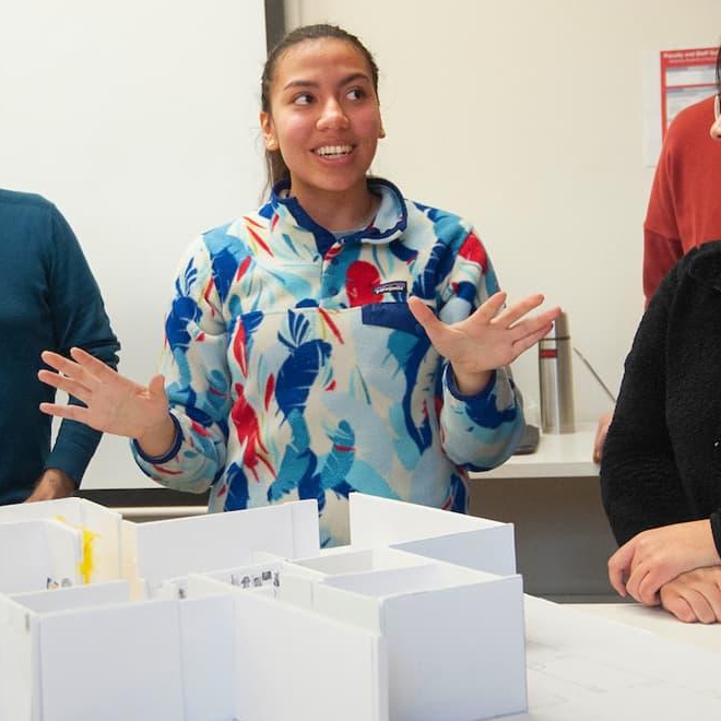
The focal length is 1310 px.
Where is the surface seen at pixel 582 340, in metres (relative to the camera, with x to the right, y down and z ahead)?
(0.54, -0.05, 3.20)

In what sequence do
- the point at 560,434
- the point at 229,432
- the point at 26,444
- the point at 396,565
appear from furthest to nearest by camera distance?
the point at 560,434
the point at 26,444
the point at 229,432
the point at 396,565

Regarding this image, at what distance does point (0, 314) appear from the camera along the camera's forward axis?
2.47m

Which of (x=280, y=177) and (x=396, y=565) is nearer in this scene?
(x=396, y=565)

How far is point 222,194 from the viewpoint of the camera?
3.18m

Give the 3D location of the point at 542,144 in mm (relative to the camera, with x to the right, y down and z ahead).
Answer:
(437, -518, 3174)

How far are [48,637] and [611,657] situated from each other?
22.3 inches

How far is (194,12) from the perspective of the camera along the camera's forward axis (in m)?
3.14

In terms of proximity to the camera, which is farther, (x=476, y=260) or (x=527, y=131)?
(x=527, y=131)

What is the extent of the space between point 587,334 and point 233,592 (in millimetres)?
2178

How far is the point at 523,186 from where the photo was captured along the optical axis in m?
3.19

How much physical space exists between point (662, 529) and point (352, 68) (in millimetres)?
932

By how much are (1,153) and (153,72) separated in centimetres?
43

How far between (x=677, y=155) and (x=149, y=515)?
5.09 feet

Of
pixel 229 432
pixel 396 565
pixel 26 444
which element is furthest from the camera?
pixel 26 444

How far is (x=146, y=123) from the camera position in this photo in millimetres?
3186

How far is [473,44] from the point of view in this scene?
317 centimetres

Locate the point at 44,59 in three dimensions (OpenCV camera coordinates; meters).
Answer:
(-0.77, -0.73, 3.20)

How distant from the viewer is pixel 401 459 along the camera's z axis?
6.38ft

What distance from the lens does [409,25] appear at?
3188mm

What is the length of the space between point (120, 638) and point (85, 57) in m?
2.36

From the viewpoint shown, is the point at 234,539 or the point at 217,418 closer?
the point at 234,539

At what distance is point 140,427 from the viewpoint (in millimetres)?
1880
